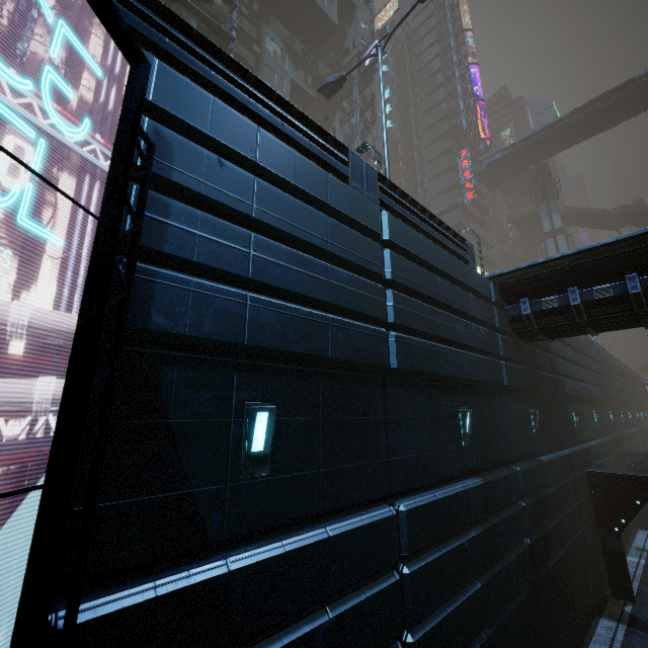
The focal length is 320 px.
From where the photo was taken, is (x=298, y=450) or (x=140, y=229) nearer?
(x=140, y=229)

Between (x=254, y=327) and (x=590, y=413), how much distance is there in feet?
75.3

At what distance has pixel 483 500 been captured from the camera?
7.69 meters

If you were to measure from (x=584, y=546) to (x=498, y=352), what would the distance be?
358 inches

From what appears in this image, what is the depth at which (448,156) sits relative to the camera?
45688mm

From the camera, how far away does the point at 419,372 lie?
693 centimetres

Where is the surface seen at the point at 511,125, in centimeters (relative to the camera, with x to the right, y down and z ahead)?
(4003, -4241, 6906)

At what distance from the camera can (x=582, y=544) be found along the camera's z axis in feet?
40.4

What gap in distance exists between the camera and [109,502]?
10.2ft

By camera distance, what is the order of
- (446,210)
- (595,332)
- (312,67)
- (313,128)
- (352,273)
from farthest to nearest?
(446,210), (312,67), (595,332), (313,128), (352,273)

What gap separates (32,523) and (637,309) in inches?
508

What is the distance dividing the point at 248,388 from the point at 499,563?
7.92m

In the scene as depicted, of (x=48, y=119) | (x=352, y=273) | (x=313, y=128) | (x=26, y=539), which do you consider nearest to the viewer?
(x=26, y=539)

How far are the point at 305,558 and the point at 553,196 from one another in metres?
54.9

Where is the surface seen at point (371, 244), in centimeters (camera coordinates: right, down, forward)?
(96, -162, 659)

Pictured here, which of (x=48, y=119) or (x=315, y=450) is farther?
(x=315, y=450)

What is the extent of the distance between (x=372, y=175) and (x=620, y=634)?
17498mm

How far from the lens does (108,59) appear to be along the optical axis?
3711 mm

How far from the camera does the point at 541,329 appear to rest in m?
11.0

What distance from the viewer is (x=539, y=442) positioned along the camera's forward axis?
11.9m

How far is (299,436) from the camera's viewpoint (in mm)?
4727

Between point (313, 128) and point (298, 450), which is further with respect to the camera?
point (313, 128)

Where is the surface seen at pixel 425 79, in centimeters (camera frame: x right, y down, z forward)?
(1619, -3891, 5156)
